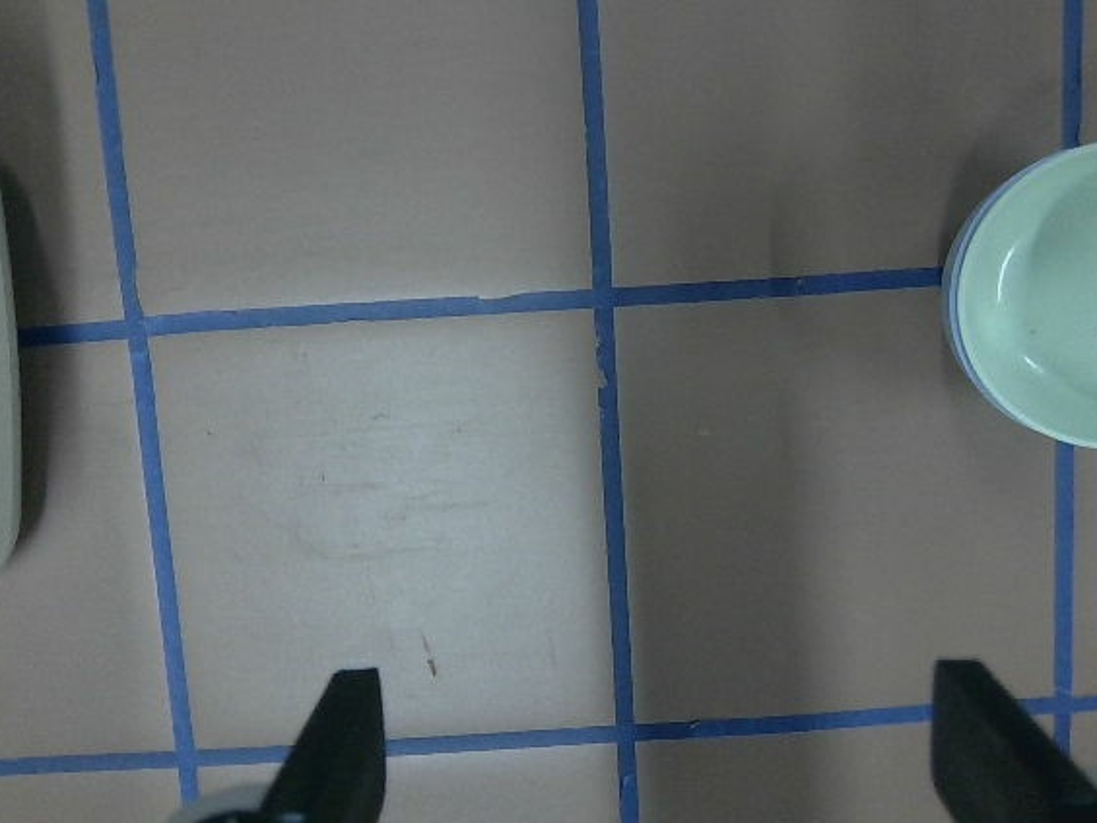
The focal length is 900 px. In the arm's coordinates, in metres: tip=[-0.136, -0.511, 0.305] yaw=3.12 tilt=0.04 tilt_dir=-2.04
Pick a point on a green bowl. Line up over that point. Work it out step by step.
Green bowl: at (1070, 274)
Where the gripper would land: (601, 422)
Error right in the image ≈ 0.238 m
Error up in the image ≈ 0.071 m
Image right, in the arm's axes = (cos(yaw), sin(yaw)) = (cos(3.12), sin(3.12)) = (-1.000, 0.022)
Image up, in the arm's axes = (-sin(yaw), cos(yaw)) = (-0.022, -1.000)
Move = error right × image right + error up × image up = 0.238 × (-1.000, 0.022) + 0.071 × (-0.022, -1.000) = (-0.240, -0.066) m
New position = tip + move = (-0.136, -0.511) + (-0.240, -0.066) = (-0.376, -0.577) m
Length of the move = √((-0.240)² + (-0.066)²) = 0.249 m
Lined up before the move (within 0.02 m)? 0.249 ≥ 0.02, so no
